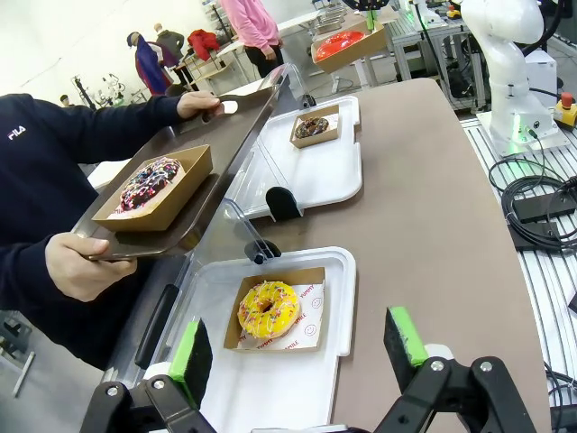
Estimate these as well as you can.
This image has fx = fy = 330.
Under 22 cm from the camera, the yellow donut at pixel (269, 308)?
No
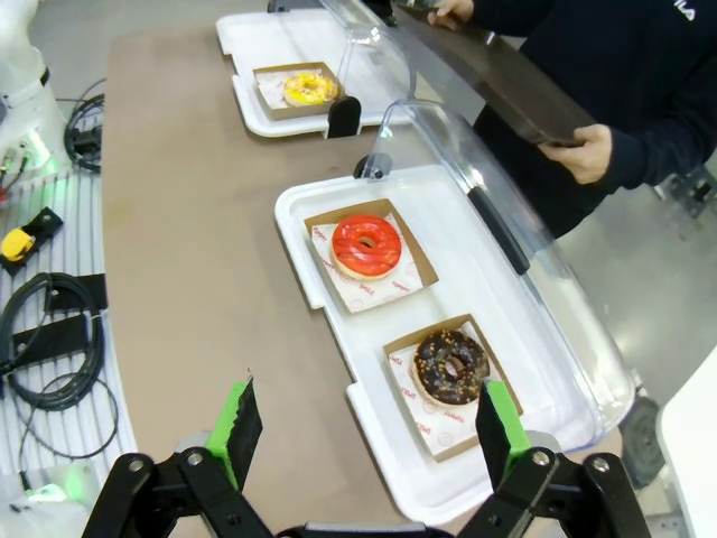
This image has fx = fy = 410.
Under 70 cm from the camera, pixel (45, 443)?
Yes
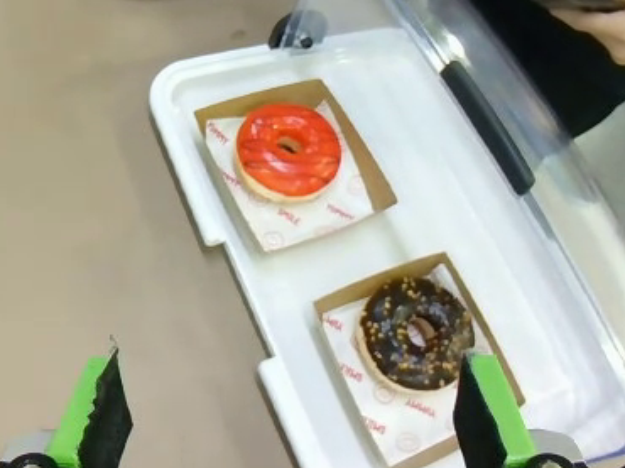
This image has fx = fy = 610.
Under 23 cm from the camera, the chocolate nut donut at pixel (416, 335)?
No
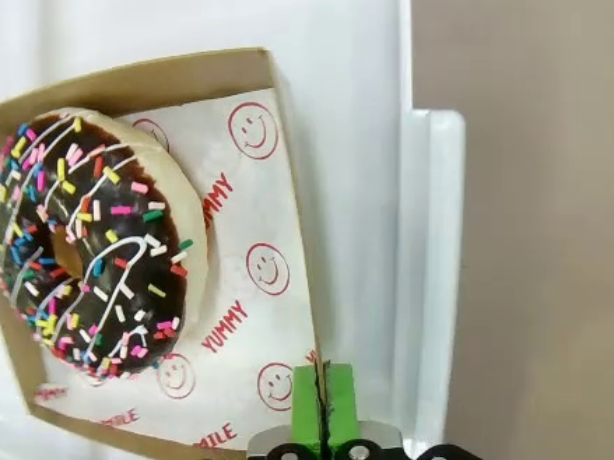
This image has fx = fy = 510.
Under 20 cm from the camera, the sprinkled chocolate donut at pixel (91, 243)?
Yes
